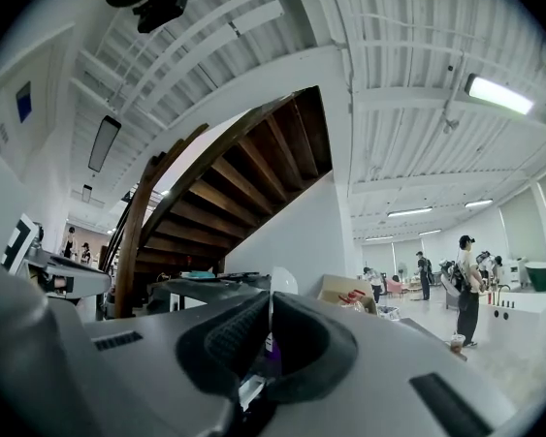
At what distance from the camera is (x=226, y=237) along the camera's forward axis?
6.809 feet

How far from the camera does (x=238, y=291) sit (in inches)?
31.74

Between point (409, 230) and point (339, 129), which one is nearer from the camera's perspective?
point (339, 129)

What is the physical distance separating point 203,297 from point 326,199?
5.920 feet

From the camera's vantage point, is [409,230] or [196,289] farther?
[409,230]

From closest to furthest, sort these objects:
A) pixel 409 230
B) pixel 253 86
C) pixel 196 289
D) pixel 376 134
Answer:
pixel 196 289 < pixel 253 86 < pixel 376 134 < pixel 409 230

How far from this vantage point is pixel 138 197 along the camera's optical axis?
3.982 ft

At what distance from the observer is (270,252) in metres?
1.967

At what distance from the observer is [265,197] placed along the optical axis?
1864 millimetres

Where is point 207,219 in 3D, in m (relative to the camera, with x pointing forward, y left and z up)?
(1.512, 0.716, -0.009)

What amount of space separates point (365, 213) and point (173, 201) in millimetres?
4267

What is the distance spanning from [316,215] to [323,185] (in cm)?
46.2

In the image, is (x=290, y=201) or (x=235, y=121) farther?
(x=290, y=201)

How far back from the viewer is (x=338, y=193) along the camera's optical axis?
1994 millimetres

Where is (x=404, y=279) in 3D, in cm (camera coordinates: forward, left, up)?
(375.4, -450.7, -206.6)

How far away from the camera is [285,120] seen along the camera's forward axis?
3.782ft

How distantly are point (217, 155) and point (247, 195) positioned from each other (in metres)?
0.575

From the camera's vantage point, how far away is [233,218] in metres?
1.814

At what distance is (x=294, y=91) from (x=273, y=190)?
1.054 m

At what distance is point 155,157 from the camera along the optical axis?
1.388m

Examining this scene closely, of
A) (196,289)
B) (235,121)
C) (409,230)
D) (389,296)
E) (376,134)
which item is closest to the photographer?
(196,289)

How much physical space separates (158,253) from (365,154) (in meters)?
2.992

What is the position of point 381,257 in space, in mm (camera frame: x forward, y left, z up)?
(4293, -3766, -1331)
